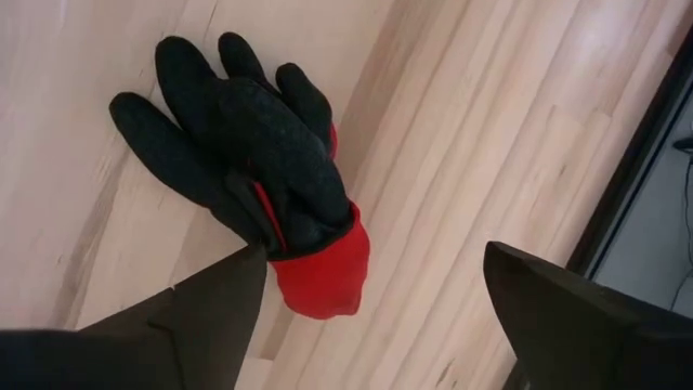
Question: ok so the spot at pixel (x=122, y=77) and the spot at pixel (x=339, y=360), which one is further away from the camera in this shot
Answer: The spot at pixel (x=339, y=360)

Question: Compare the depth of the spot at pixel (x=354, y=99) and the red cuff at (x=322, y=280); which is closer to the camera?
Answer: The red cuff at (x=322, y=280)

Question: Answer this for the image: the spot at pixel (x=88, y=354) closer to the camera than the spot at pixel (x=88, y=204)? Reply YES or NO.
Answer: YES

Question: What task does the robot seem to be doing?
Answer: Probably reaching to pick something up

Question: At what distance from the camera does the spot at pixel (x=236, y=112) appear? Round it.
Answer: Approx. 16 centimetres

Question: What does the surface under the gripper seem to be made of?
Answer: It seems to be made of light-coloured wood.

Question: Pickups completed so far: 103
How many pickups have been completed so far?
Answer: So far, 103 pickups have been completed.

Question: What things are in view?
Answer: A glove, a wooden surface, gripper jaws, a dark edge and a thin cable

